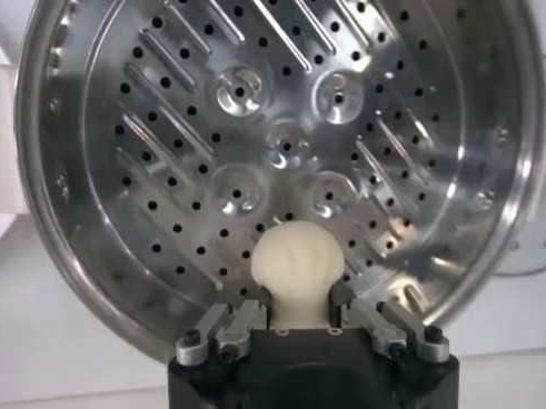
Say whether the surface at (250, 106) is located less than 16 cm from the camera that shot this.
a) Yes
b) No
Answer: b
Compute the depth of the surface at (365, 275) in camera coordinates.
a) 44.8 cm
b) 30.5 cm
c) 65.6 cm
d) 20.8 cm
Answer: b
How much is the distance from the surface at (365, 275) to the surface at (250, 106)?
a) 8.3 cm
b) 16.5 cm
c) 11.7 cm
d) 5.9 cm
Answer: b
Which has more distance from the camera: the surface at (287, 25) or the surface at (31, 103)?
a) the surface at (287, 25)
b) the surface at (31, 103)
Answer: a
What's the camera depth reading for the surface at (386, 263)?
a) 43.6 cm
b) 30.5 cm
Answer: b
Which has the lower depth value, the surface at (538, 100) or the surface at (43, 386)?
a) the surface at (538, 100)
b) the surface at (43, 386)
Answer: a
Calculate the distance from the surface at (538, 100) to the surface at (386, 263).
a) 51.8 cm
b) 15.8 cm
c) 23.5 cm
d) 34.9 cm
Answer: b
